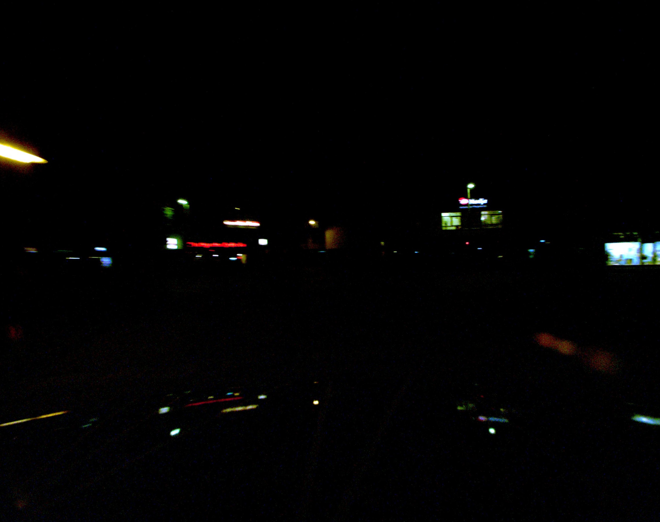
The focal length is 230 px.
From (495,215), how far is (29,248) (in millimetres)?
60849

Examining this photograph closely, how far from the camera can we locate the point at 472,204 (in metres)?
24.7

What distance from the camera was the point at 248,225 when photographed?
3387 cm

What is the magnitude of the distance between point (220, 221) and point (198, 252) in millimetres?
5069

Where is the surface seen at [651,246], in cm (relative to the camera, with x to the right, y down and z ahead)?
(3149, -164, 2275)

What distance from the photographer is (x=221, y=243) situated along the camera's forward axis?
105 feet

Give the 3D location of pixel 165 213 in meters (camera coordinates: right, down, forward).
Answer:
(-17.15, -5.12, 24.03)

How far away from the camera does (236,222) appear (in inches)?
1289

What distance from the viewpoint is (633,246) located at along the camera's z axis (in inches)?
914

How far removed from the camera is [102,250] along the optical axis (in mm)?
30690

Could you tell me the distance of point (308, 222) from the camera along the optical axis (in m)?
49.5

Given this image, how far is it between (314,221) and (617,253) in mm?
37381

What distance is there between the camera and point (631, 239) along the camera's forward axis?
1054 inches

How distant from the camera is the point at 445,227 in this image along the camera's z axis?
996 inches

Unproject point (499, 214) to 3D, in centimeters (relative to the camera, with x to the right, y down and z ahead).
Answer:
(1786, -516, 2454)

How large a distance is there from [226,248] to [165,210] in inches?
370
